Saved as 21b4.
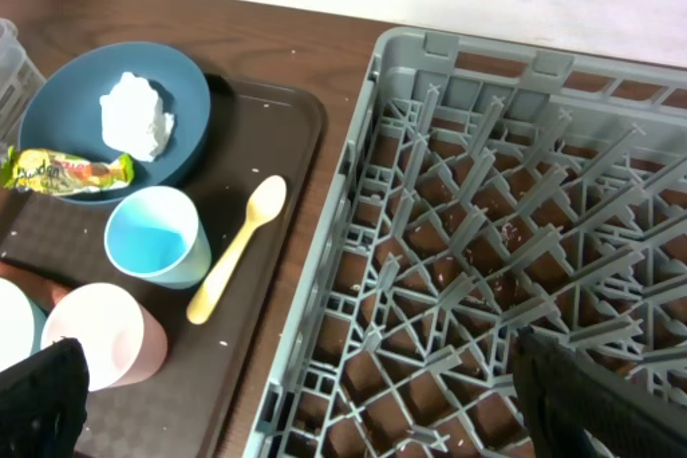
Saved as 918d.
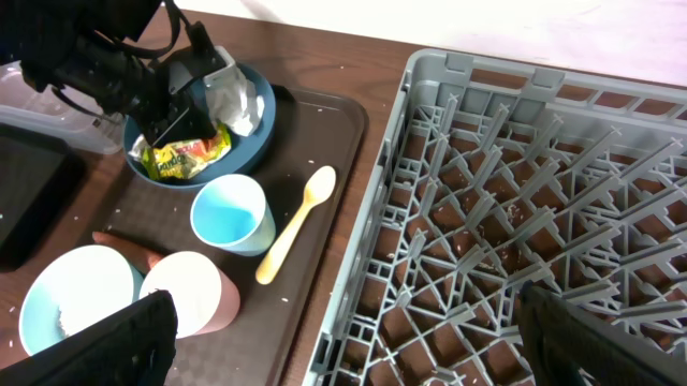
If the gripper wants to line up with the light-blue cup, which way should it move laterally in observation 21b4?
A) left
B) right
A
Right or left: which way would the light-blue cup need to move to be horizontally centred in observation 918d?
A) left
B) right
B
